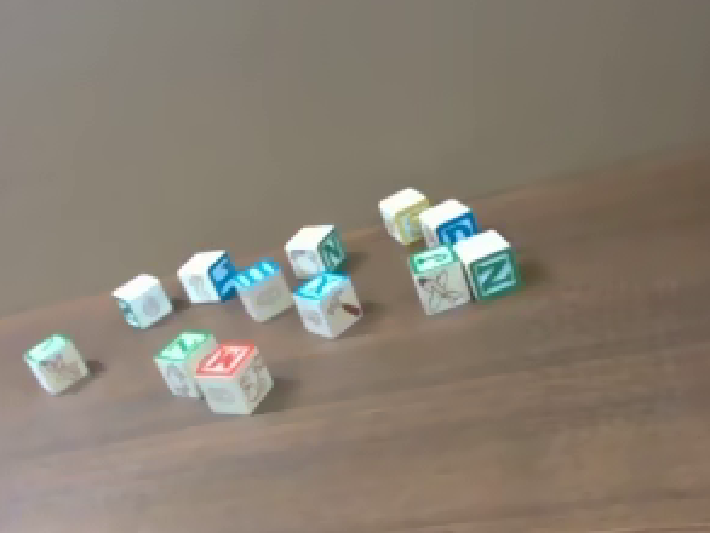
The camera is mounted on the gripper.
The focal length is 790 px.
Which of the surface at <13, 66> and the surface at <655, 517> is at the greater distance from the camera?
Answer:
The surface at <13, 66>
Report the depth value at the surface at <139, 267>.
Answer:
70.7cm
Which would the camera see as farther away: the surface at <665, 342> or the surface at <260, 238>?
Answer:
The surface at <260, 238>
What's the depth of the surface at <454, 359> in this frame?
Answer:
44.2cm
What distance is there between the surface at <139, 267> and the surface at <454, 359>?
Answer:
36.7cm
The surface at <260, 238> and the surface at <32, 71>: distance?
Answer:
22.6cm
